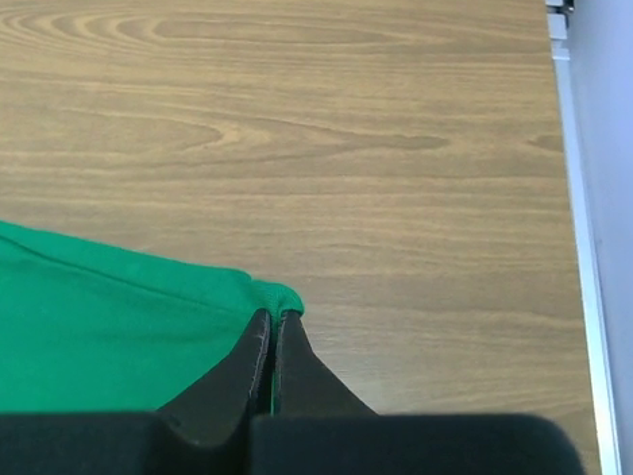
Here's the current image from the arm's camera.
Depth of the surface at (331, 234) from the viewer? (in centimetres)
It's about 30 centimetres away.

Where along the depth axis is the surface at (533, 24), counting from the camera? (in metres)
0.36 metres from the camera.

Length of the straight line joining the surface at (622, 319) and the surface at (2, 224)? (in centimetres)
35 centimetres

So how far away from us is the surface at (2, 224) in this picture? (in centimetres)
Close to 28 centimetres.

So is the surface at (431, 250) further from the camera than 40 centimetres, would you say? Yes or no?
No.

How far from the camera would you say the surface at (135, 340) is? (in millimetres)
261 millimetres from the camera.

